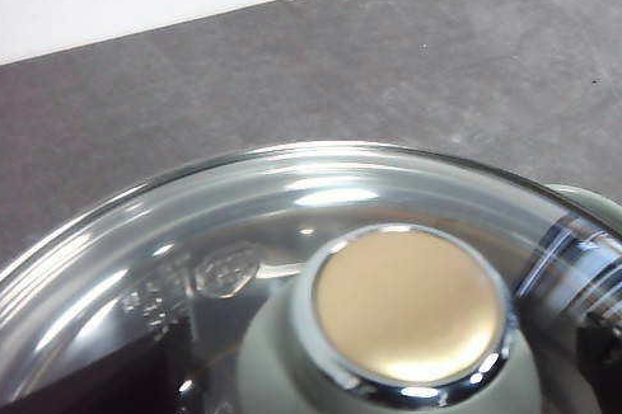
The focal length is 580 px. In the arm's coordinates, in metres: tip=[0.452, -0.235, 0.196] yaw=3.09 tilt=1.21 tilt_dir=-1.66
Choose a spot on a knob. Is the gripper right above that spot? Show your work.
Knob: at (403, 319)
Spot straight below the gripper: (386, 334)
Error right in the image ~ 0.003 m
Error up in the image ~ -0.006 m (measured in the arm's xy plane; from this camera angle, the point appears above the landing spot)
Image right, in the arm's axes = (cos(yaw), sin(yaw)) = (cos(3.09), sin(3.09)) = (-0.999, 0.052)
Image up, in the arm's axes = (-sin(yaw), cos(yaw)) = (-0.052, -0.999)
Move = error right * image right + error up * image up = 0.003 * (-0.999, 0.052) + (-0.006) * (-0.052, -0.999) = (-0.003, 0.006) m
Goal = tip + move = (0.452, -0.235) + (-0.003, 0.006) = (0.449, -0.229) m
Distance to move = sqrt((-0.003)**2 + 0.006**2) = 0.007 m
Lined up (within 0.02 m)? 0.007 < 0.02, so yes
